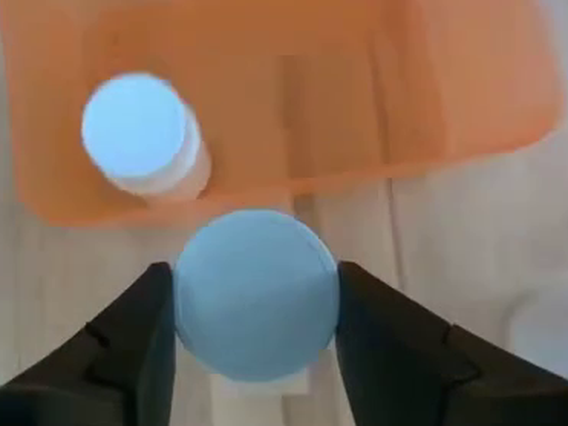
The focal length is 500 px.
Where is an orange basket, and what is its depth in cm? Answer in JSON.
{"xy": [348, 46], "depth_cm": 23.9}
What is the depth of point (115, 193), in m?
0.236
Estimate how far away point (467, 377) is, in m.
0.060
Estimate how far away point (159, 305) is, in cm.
8.4
